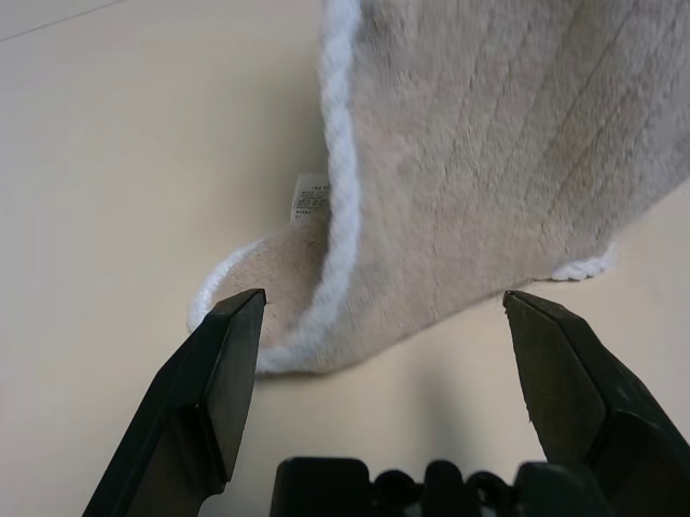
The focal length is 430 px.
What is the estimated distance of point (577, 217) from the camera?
173 mm

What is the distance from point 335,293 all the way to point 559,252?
110 mm

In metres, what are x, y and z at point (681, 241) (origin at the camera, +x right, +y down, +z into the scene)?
(0.182, -0.012, 0.226)

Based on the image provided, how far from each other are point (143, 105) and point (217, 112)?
51 millimetres

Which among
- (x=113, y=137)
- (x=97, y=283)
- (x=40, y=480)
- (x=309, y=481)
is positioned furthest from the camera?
(x=113, y=137)

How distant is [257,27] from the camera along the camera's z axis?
1.257ft

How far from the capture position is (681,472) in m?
0.061

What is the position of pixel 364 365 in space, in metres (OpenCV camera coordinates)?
(0.007, 0.039, 0.160)

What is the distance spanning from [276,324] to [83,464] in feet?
0.257

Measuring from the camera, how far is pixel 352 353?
159 mm

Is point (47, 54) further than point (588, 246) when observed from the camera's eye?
Yes

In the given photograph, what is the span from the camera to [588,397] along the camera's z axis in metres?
0.077

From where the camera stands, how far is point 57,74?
30.4 centimetres

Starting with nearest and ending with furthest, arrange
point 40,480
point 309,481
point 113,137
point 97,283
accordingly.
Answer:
point 309,481 → point 40,480 → point 97,283 → point 113,137

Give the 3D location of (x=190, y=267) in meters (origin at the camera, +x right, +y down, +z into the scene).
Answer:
(-0.071, 0.002, 0.192)

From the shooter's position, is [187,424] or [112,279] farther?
[112,279]

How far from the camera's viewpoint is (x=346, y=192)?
12.7cm

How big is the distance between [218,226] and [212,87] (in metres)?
0.147

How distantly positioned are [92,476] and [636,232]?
27.2 centimetres

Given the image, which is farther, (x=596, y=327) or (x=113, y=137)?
(x=113, y=137)

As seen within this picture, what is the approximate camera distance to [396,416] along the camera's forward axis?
149mm

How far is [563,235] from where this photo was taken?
7.09 inches

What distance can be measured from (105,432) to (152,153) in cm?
16.6
